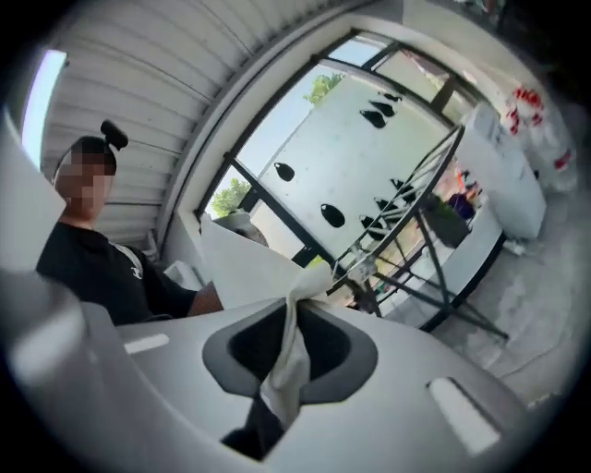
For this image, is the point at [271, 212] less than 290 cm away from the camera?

yes

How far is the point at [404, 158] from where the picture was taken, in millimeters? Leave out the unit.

938

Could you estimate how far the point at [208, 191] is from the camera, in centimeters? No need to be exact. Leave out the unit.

170

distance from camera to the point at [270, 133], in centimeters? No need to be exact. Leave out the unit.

137

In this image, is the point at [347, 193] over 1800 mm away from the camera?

no

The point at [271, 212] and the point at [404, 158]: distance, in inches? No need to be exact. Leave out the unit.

54

